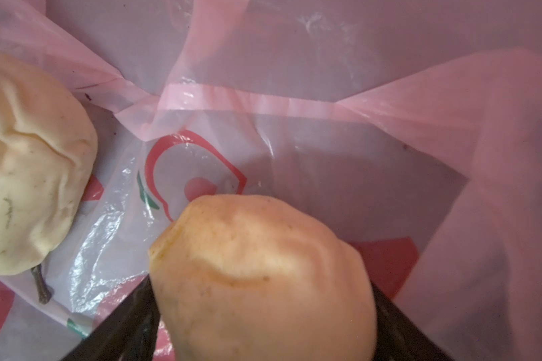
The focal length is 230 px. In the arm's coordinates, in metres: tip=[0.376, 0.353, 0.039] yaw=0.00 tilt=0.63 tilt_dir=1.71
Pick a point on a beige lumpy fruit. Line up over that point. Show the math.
Beige lumpy fruit: at (263, 290)
Spot straight below the gripper: (249, 283)
Offset right in the picture ≈ 0.007 m
Offset up in the picture ≈ 0.010 m, ignoring height (the point only appears below the landing spot because of the viewpoint)
Picture right, in the arm's axes = (cos(yaw), sin(yaw)) = (cos(0.00), sin(0.00)) = (1.000, 0.000)
Picture up, in the arm's axes = (-sin(yaw), cos(yaw)) = (0.000, 1.000)
Move = offset right * picture right + offset up * picture up = 0.007 * (1.000, 0.000) + 0.010 * (0.000, 1.000) = (0.007, 0.010) m
New position = tip + move = (0.376, 0.353) + (0.007, 0.010) = (0.383, 0.363) m
Length of the move = sqrt(0.007^2 + 0.010^2) = 0.012 m
Lined up to begin with (within 0.02 m)? 0.012 < 0.02, so yes
